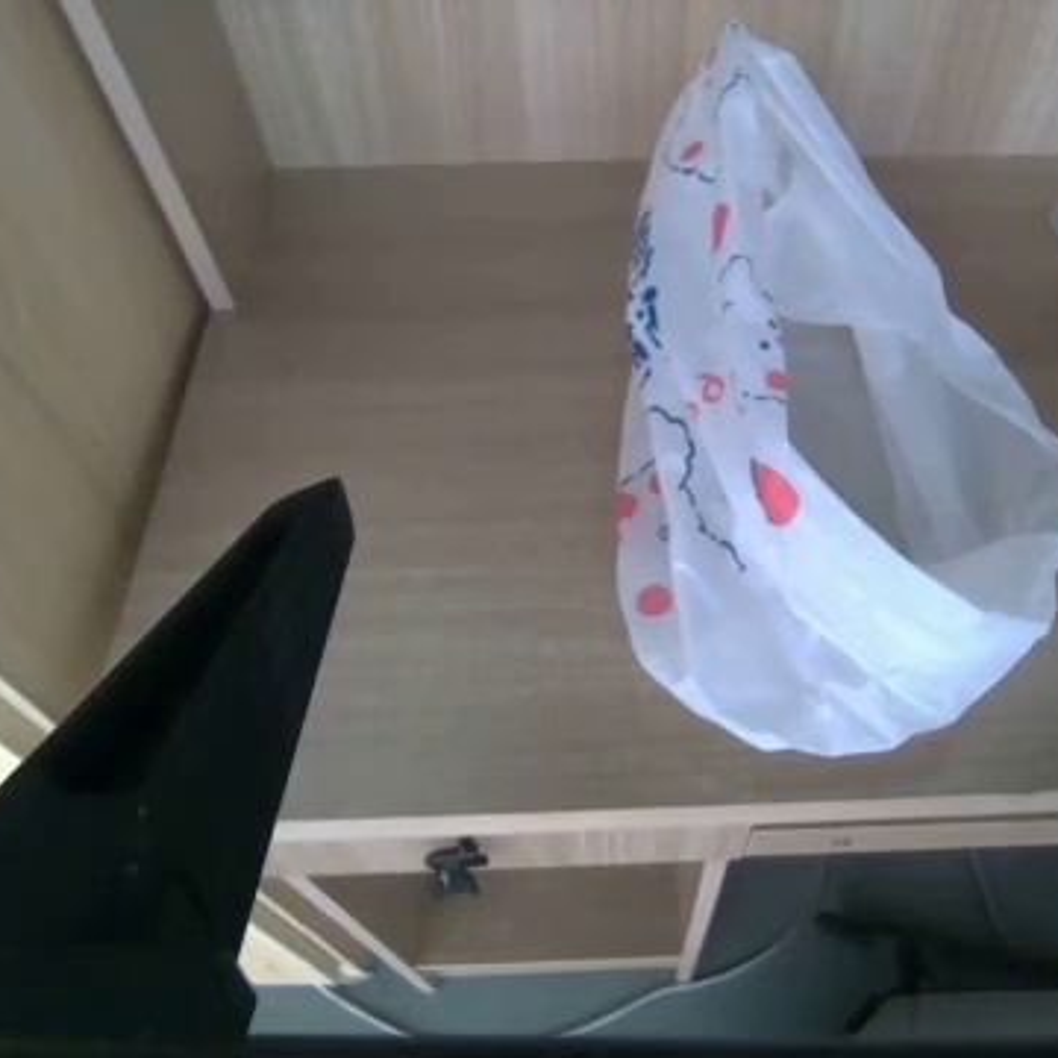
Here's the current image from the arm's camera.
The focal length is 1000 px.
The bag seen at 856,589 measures 264 mm across.
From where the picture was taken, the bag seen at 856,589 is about 382 mm away.
